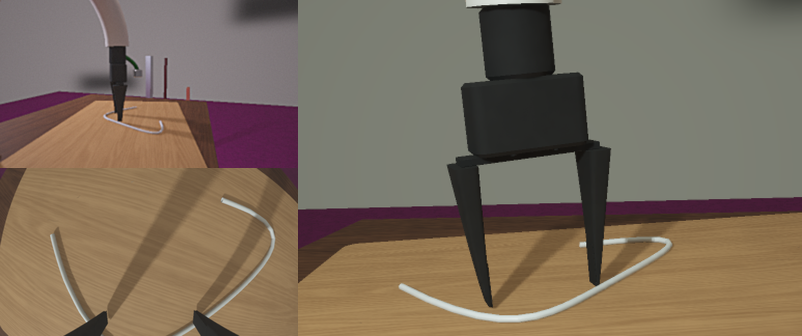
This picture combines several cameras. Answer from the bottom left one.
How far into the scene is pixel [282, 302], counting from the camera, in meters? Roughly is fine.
0.13 meters from the camera.
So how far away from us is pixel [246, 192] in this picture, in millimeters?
133 millimeters from the camera.
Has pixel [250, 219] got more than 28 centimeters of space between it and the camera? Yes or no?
no
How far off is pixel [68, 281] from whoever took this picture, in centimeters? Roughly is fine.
Approximately 13 centimeters.
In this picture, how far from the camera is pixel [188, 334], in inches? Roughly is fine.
It's roughly 5 inches from the lens.
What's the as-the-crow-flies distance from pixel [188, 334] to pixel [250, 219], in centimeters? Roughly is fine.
Close to 15 centimeters.
